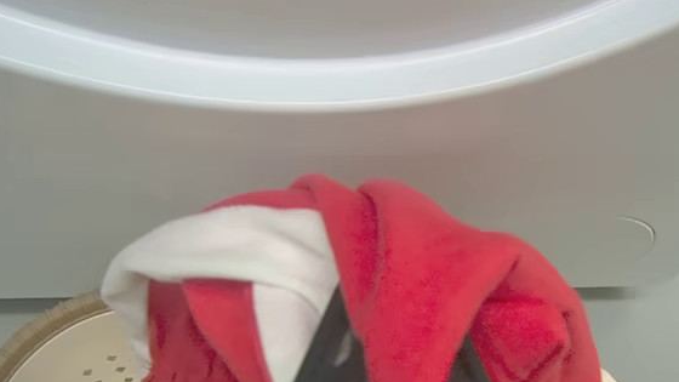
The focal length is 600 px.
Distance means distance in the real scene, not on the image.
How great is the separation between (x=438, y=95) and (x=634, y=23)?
0.075 m

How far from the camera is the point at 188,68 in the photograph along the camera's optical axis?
8.83 inches

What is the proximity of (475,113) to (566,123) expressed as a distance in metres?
0.043

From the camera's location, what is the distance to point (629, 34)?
0.660ft

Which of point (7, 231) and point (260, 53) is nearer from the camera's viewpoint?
point (260, 53)

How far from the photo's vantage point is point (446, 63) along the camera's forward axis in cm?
22.2

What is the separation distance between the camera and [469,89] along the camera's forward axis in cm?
22.2

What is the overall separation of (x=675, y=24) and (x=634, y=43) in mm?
15

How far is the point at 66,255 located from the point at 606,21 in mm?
287

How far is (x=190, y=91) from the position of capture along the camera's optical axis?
0.736 ft

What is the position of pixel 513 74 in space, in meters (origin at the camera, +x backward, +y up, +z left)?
(-0.217, 0.044, -0.066)

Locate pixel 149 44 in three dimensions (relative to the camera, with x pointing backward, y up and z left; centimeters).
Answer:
(-22.2, 5.3, 6.8)

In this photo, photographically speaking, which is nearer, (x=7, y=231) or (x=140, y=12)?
(x=140, y=12)

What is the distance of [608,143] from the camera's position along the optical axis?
0.258 meters

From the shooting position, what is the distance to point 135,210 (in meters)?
0.291

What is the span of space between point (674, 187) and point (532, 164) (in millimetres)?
90

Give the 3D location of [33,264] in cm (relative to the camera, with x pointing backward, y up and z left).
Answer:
(-33.7, -4.0, 16.5)

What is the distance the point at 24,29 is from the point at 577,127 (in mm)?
214

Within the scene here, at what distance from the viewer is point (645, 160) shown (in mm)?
270

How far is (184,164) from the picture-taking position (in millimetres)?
260

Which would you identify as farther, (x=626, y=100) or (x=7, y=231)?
(x=7, y=231)
